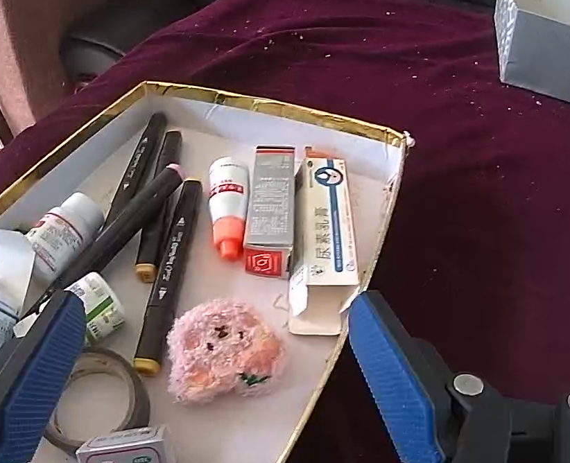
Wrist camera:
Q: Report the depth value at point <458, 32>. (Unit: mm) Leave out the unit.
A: 510
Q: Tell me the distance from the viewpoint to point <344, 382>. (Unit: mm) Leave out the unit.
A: 206
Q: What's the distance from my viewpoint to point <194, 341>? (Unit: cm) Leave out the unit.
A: 18.8
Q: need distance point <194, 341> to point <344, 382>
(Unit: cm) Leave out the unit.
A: 7.8
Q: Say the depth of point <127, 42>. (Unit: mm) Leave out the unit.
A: 1165
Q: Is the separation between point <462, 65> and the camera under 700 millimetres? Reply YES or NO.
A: YES.
